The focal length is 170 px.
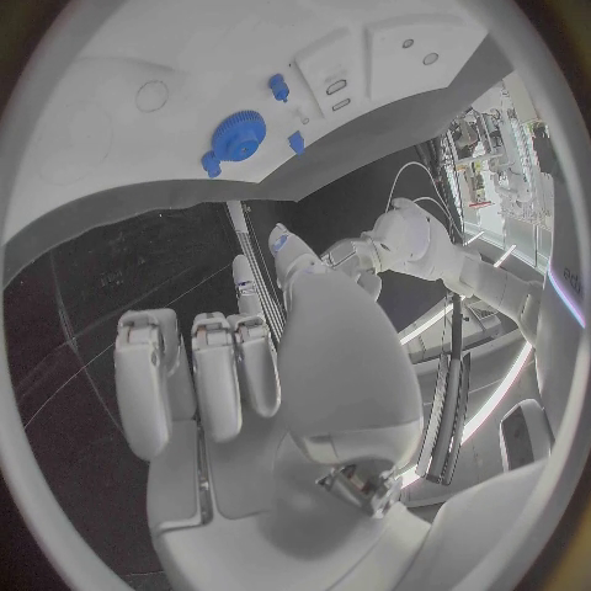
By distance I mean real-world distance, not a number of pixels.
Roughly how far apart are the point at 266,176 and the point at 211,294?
0.523 meters

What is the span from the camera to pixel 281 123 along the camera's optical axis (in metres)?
0.167

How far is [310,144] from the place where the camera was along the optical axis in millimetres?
256

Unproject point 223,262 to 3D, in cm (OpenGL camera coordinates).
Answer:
(-31.7, 12.4, -74.9)

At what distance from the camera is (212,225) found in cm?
70.2

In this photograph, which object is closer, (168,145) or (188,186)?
(168,145)

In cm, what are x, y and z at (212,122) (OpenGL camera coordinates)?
(-7.3, 13.1, -11.4)

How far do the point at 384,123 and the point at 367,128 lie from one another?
4.3 cm

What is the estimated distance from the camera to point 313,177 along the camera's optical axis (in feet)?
1.556

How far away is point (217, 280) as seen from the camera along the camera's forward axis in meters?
0.722

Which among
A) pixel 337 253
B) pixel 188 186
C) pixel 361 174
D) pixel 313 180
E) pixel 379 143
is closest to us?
pixel 188 186

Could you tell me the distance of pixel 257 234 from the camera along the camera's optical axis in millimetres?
988

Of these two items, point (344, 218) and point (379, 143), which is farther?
point (344, 218)

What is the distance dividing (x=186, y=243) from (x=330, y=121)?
64.4 centimetres

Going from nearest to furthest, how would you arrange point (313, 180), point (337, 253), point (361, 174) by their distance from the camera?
point (337, 253)
point (313, 180)
point (361, 174)

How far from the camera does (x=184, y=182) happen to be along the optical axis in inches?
7.02

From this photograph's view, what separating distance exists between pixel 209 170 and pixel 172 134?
61 mm

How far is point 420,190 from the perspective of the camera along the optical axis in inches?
24.69

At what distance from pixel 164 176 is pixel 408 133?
0.561 metres

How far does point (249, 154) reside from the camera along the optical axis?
0.168 meters

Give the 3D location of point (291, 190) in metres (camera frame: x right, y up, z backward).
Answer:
(0.003, 0.274, -0.502)

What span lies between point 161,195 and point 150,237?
479 millimetres

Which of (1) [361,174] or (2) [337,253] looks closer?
(2) [337,253]
